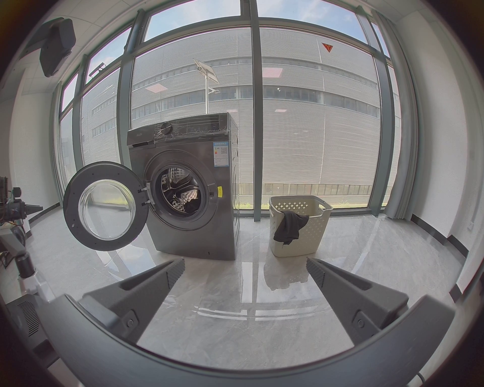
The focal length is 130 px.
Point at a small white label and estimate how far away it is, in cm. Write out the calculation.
Position in the image: (220, 148)
Endpoints: (220, 141), (221, 166)
Size in the image = √((221 - 220)² + (166 - 141)²) = 25 px
True size ≈ 11.0 cm
Depth = focal length × true size / size in the image = 130 × 11.0 / 25 = 57.2 cm
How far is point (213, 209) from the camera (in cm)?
66.7
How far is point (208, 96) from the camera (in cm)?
106.2
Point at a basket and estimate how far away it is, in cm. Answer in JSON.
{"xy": [303, 204], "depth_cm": 93.7}
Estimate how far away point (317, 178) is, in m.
1.250
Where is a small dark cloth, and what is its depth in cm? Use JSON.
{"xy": [293, 222], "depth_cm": 65.4}
